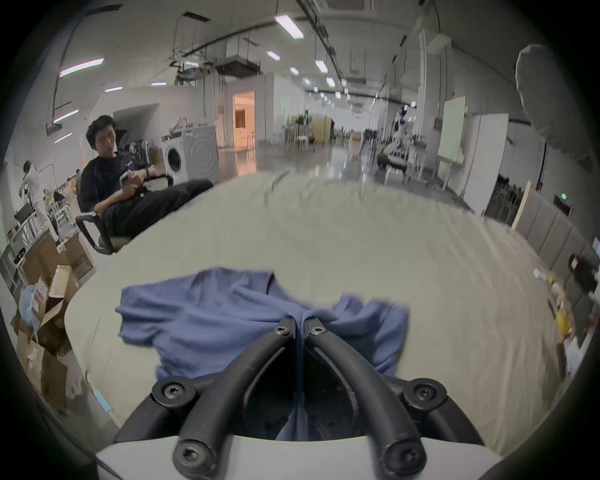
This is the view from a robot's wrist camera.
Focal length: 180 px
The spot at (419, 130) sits 396 cm from the camera.
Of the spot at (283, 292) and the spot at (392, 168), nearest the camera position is the spot at (283, 292).
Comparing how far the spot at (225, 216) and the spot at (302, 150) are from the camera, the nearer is the spot at (225, 216).
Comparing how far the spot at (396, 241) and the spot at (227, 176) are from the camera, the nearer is the spot at (396, 241).
